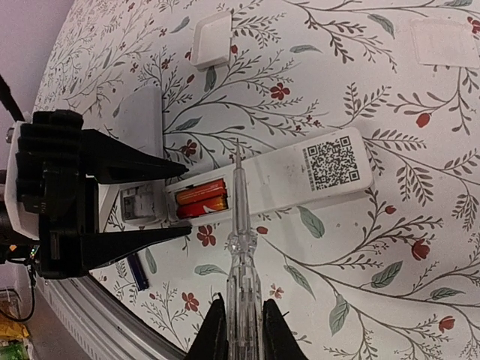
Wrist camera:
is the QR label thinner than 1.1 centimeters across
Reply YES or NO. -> NO
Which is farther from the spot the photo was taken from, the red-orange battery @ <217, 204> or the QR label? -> The red-orange battery
